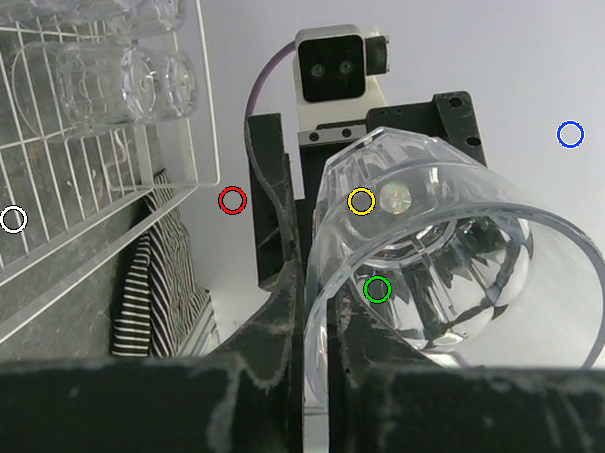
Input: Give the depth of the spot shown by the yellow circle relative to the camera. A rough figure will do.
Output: 137 millimetres
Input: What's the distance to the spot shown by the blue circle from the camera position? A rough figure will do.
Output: 684 millimetres
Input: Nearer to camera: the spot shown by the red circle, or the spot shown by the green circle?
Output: the spot shown by the green circle
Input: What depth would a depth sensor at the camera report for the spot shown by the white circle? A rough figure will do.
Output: 411 millimetres
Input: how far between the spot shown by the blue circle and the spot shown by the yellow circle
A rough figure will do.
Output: 692 millimetres
